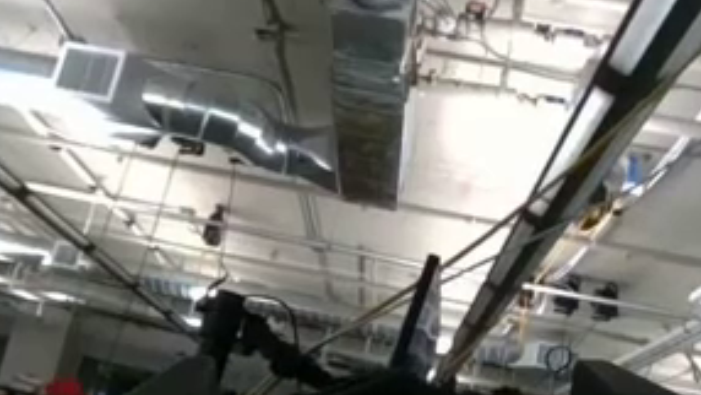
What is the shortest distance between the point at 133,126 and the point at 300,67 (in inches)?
29.45

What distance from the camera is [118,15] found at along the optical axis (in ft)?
10.78

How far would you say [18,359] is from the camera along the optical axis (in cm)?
458.7

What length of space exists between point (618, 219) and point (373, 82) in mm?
1649

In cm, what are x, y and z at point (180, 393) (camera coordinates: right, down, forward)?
(-2.0, 2.3, 9.0)

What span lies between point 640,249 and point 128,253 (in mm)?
3046

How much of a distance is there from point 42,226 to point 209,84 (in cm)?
220.2

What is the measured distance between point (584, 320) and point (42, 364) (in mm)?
3202

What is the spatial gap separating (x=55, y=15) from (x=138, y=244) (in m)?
1.92

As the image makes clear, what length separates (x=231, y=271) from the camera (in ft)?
16.73

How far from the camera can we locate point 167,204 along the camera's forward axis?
4.90m

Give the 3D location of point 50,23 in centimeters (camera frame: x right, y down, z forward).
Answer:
(-130.1, -74.8, 344.3)

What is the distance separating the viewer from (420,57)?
10.176ft

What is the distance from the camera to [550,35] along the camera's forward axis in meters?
2.73

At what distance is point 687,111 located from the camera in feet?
10.00

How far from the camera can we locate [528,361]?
4559 mm

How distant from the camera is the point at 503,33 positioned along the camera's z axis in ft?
9.38

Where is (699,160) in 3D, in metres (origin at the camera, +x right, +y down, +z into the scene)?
(1.399, -0.142, 3.245)
